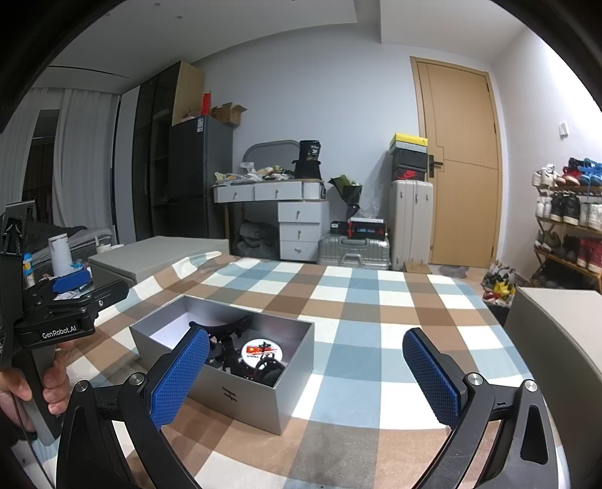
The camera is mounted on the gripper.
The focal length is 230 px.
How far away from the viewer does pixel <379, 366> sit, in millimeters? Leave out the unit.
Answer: 241
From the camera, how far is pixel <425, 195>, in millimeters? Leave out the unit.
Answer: 1429
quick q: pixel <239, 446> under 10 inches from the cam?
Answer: Yes
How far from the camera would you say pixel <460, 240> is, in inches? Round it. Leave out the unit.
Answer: 74
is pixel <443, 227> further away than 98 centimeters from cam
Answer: Yes
